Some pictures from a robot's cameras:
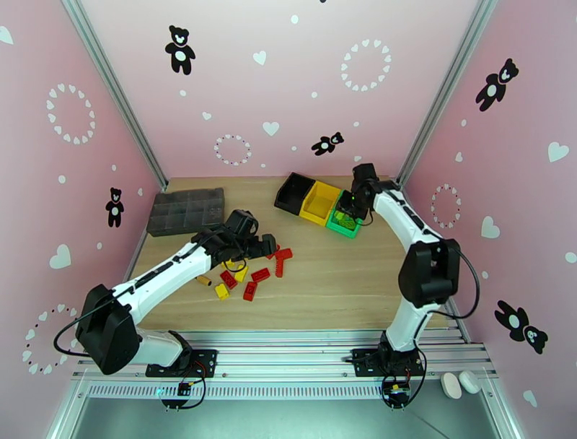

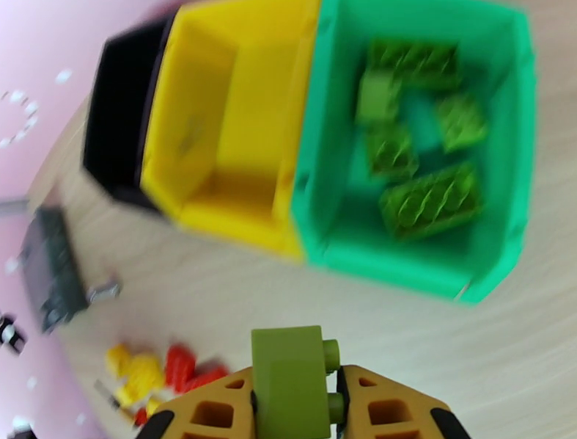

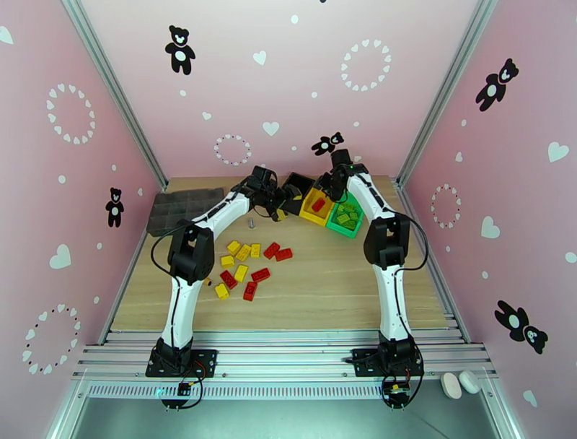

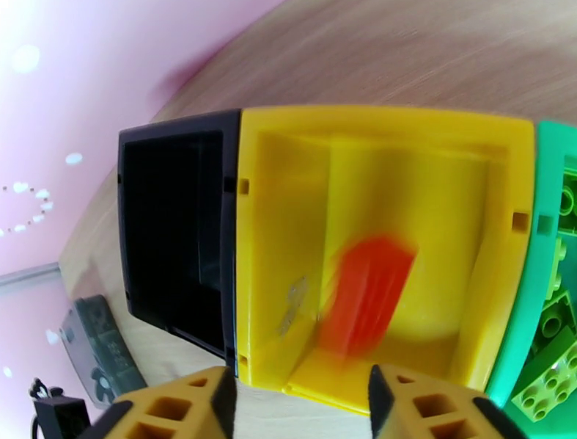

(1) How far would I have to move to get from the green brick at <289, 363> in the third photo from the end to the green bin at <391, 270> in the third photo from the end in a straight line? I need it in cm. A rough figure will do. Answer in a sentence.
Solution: The estimated distance from the green bin at <391, 270> in the third photo from the end to the green brick at <289, 363> in the third photo from the end is 12 centimetres.
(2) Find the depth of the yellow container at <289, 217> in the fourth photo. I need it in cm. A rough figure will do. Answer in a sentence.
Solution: Seen from the camera, the yellow container at <289, 217> in the fourth photo lies at a depth of 16 centimetres.
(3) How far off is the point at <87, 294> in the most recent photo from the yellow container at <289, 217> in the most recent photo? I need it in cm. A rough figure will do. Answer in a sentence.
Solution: The distance of the yellow container at <289, 217> in the most recent photo from the point at <87, 294> in the most recent photo is about 51 centimetres.
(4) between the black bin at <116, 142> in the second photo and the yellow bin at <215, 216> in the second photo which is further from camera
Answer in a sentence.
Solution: Comparing the black bin at <116, 142> in the second photo with the yellow bin at <215, 216> in the second photo, the object at greater depth is the black bin.
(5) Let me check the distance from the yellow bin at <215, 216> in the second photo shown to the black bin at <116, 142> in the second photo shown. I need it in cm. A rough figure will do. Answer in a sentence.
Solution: A straight line from the yellow bin at <215, 216> in the second photo shown to the black bin at <116, 142> in the second photo shown would be 17 centimetres long.
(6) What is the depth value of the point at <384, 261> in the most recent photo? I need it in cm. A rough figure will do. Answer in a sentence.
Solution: Seen from the camera, the point at <384, 261> in the most recent photo lies at a depth of 18 centimetres.
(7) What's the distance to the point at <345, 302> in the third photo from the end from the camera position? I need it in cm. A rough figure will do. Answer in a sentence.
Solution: The camera depth at the point at <345, 302> in the third photo from the end is 24 centimetres.
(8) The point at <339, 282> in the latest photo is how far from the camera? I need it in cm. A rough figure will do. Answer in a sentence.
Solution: The point at <339, 282> in the latest photo sits 20 centimetres from the camera.
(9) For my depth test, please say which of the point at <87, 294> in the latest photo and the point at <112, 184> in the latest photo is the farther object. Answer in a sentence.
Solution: Ranking the point at <87, 294> in the latest photo and the point at <112, 184> in the latest photo by depth, the farther comes out as the point at <87, 294> in the latest photo.
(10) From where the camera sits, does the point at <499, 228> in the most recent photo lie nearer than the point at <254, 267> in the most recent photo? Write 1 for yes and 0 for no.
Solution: 1
